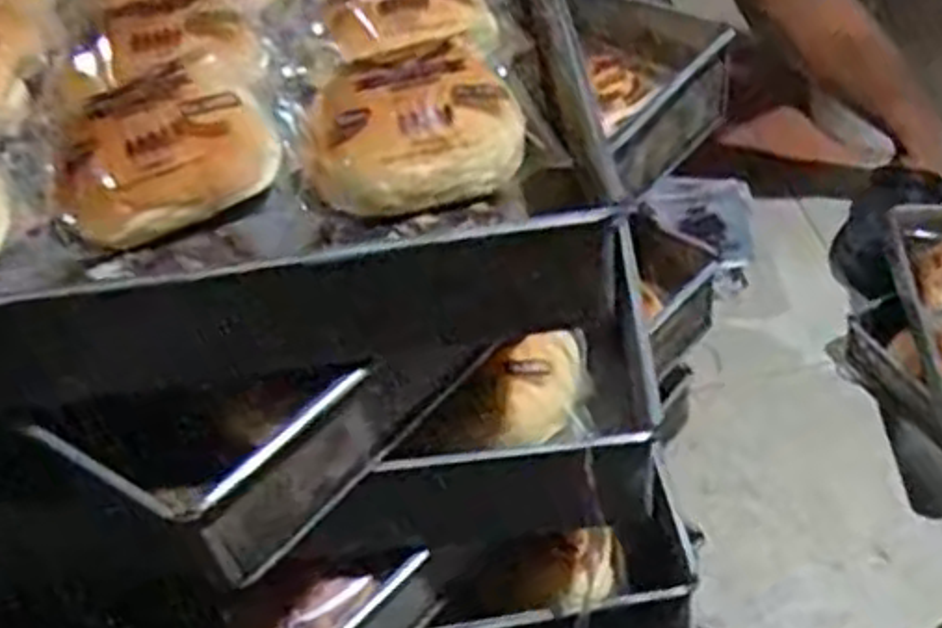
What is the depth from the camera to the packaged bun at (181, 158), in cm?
47.7
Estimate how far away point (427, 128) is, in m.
0.46
